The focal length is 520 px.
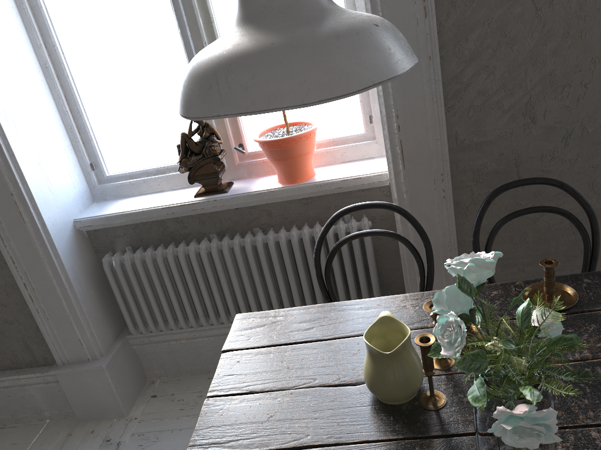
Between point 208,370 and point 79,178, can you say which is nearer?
point 79,178

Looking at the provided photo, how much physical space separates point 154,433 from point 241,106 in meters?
2.00

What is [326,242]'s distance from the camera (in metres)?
2.23

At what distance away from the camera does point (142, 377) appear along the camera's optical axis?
2.56m

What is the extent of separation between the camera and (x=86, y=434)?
232 cm

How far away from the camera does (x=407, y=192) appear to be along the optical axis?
1.84m

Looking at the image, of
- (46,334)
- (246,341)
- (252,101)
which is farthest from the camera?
(46,334)

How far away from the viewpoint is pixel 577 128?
5.70ft

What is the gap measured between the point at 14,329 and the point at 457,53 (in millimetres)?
2133

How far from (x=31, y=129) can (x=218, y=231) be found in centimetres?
82

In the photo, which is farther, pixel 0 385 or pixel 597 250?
pixel 0 385

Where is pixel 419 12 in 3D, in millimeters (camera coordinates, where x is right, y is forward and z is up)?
(297, 1593, 654)

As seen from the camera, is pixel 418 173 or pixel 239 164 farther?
pixel 239 164

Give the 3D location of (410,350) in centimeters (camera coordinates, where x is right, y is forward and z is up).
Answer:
(19, 112, -27)

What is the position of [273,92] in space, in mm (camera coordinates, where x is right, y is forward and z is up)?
(-62, 650, 166)

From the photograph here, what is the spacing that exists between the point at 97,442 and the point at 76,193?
3.57 feet

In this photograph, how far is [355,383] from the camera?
124cm

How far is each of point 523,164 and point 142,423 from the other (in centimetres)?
193

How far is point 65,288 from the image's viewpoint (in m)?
2.13

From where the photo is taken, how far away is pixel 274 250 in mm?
2142

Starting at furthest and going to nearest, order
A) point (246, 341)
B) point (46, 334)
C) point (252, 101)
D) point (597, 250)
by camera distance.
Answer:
point (46, 334), point (597, 250), point (246, 341), point (252, 101)

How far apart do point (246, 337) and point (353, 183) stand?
81 cm

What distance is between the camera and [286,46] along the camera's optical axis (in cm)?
66
